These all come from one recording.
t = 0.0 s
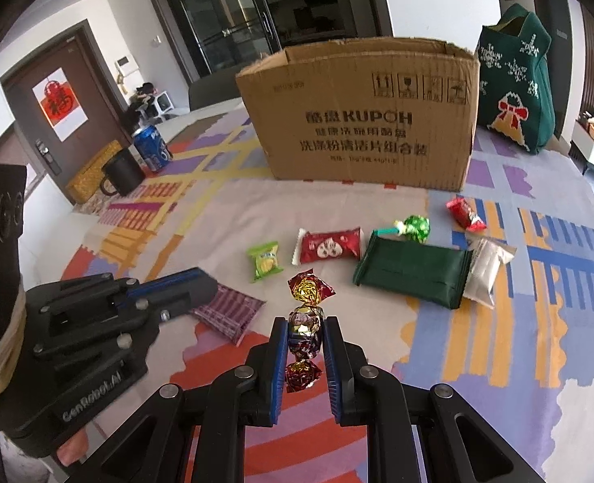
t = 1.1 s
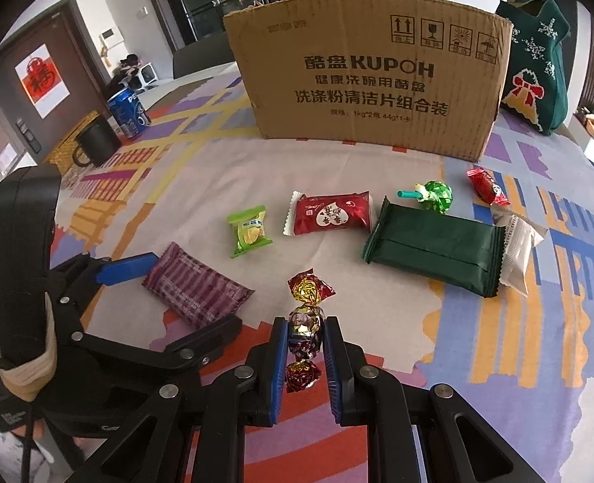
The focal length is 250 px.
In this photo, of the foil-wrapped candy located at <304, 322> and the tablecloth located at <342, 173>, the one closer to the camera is the foil-wrapped candy.
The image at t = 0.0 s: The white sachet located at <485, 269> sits 14.6 centimetres from the camera.
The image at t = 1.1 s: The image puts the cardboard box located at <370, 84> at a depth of 16.9 centimetres.
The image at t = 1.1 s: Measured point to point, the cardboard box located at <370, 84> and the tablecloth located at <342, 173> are 8.3 centimetres apart.
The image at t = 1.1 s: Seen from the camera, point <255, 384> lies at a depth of 7.4 centimetres.
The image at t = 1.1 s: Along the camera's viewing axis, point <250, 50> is 16.9 centimetres out.
